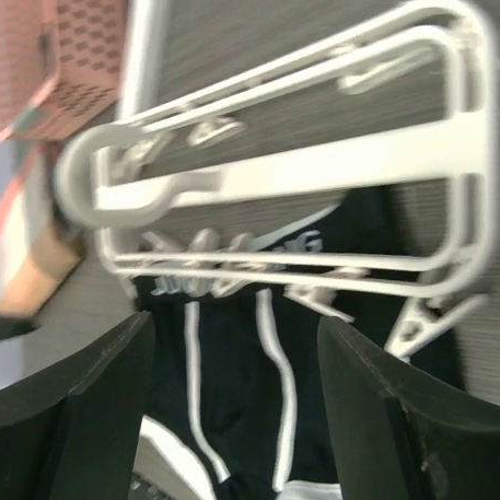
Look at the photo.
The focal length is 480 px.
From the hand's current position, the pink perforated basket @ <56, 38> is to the left.
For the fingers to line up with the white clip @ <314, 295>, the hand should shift 0.046 meters right.
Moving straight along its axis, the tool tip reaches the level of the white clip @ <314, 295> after 0.085 meters.
